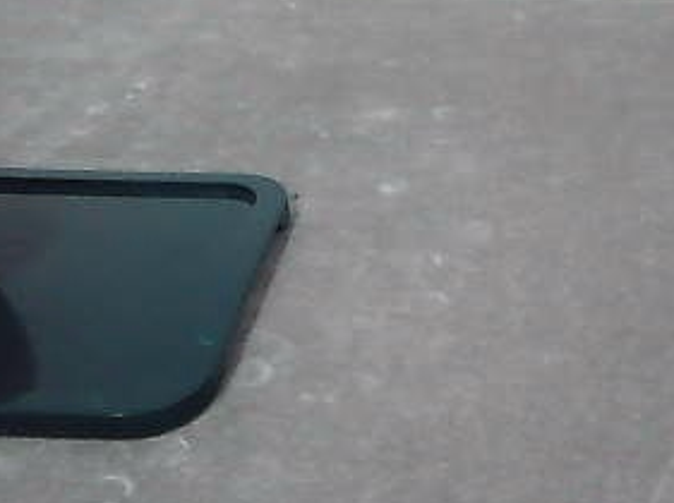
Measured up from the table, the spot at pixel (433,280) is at 0.0 centimetres.
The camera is 20.8 centimetres above the table.
